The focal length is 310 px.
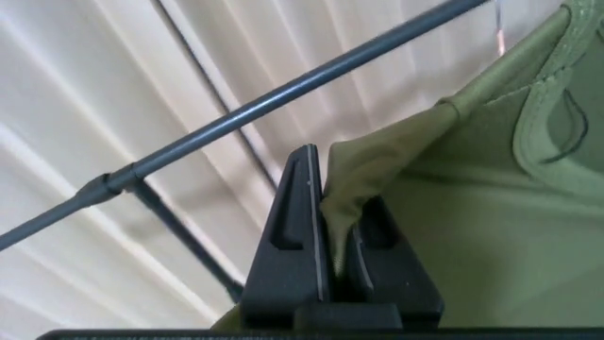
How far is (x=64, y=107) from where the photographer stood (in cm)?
58.8

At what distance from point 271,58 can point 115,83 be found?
11.92 inches

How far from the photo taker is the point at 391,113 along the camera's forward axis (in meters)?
0.689

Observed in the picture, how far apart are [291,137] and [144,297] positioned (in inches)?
27.38

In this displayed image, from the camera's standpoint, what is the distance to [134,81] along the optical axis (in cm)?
59.3

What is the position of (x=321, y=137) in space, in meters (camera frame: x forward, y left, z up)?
(0.703, -0.048, 0.075)

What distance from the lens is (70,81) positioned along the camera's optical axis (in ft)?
1.796

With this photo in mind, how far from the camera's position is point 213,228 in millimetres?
779

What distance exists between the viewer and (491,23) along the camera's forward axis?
1.976 ft

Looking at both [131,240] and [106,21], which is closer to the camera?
[106,21]

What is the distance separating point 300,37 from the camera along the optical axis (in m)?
0.557

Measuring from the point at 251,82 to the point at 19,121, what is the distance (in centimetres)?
44.2

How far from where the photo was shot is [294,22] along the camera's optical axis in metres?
0.544

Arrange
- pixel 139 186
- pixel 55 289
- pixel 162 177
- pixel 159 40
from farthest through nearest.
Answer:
pixel 55 289
pixel 162 177
pixel 159 40
pixel 139 186

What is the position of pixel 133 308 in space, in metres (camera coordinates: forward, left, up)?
(0.915, 0.509, -0.422)

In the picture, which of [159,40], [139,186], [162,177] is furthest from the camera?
[162,177]

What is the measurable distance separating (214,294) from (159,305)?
0.189 metres

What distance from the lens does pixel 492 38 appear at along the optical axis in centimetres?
62.0

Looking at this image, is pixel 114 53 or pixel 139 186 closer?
pixel 139 186

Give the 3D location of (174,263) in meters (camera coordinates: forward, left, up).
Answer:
(0.839, 0.351, -0.261)

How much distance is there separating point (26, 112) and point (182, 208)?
34.4 cm

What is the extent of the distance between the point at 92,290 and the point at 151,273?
0.154 meters

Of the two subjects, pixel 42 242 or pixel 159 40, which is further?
pixel 42 242
